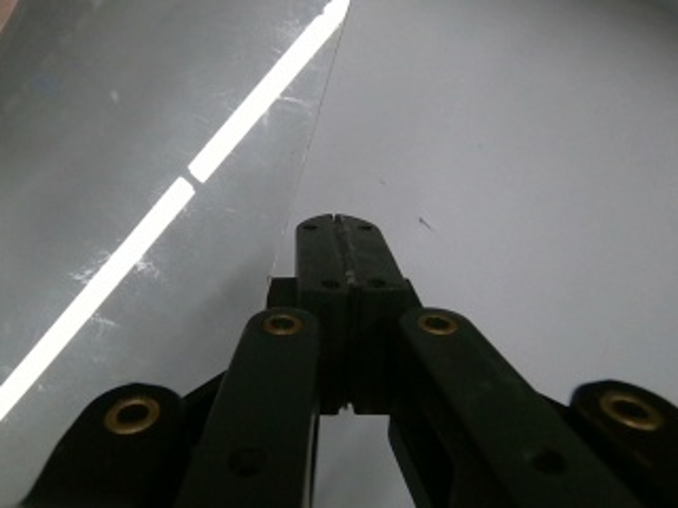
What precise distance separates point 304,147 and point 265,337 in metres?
0.095

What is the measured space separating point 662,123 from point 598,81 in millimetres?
30

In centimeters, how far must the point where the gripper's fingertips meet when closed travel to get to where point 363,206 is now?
3.9

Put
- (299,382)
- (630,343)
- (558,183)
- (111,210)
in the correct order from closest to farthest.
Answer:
(299,382) → (111,210) → (630,343) → (558,183)

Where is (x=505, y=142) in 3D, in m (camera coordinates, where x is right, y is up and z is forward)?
(0.061, 0.041, 0.174)

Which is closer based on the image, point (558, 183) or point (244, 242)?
point (244, 242)

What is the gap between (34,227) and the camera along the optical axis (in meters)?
0.118

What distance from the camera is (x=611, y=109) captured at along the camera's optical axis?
0.645 feet

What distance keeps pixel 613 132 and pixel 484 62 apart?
5.8 cm

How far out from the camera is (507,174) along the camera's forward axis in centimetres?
16.7

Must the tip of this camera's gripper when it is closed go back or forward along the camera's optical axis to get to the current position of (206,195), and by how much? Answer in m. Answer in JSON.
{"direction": "forward", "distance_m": 0.023}

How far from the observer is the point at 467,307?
0.455ft

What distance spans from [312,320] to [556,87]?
17.1 cm

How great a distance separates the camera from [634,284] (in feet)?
0.517

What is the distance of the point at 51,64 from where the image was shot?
5.62 inches

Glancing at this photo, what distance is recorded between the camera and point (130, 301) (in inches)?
4.57

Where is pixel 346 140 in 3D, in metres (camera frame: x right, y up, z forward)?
(0.002, 0.038, 0.157)

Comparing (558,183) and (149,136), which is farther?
(558,183)

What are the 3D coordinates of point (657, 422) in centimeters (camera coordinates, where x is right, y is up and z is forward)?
(4.0, -2.1, 6.0)

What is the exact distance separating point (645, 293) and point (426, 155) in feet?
0.274

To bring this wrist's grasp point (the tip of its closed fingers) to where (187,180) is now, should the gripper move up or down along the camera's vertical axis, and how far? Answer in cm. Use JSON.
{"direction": "up", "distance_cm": 2.4}

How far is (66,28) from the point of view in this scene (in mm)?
151

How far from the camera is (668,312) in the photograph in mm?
155

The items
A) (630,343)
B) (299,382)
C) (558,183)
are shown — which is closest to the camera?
(299,382)

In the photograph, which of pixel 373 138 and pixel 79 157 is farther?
pixel 373 138

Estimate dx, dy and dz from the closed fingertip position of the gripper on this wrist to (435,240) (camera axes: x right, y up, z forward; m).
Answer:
(0.029, 0.006, 0.035)

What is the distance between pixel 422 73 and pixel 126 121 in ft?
0.364
